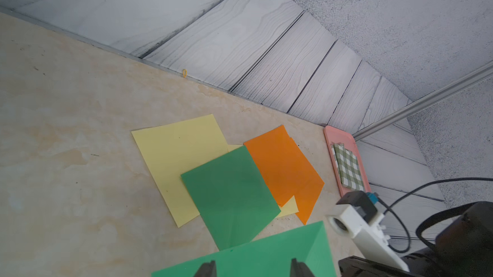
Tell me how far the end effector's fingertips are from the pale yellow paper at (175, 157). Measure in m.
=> 0.332 m
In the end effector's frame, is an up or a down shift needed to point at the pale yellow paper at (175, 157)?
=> down
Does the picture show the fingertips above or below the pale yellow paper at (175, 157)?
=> below
